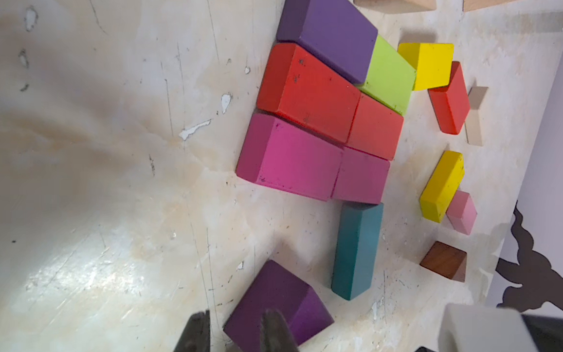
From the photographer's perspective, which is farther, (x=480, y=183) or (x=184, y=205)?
(x=480, y=183)

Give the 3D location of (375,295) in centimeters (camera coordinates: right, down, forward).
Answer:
(7.8, 9.5, 31.0)

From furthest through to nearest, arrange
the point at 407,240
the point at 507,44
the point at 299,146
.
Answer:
the point at 507,44
the point at 407,240
the point at 299,146

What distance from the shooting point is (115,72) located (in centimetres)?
10.0

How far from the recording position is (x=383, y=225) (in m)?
0.288

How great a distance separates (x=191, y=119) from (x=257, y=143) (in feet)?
0.105

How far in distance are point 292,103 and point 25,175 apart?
0.105 m

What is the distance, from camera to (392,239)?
310 millimetres

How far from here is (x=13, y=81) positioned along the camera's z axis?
0.080 meters

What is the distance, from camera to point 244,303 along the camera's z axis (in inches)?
6.89

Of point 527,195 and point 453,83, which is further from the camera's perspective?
point 527,195

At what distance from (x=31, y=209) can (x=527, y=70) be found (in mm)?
653

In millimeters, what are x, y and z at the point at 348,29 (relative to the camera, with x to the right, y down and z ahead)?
(32, -69, 164)

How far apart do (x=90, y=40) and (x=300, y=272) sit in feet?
0.555

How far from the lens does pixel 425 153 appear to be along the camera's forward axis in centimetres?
31.8

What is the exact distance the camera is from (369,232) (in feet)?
0.768

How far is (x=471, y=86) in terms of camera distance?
1.223 feet

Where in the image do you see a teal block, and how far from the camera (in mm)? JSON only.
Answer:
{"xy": [358, 246], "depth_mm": 228}
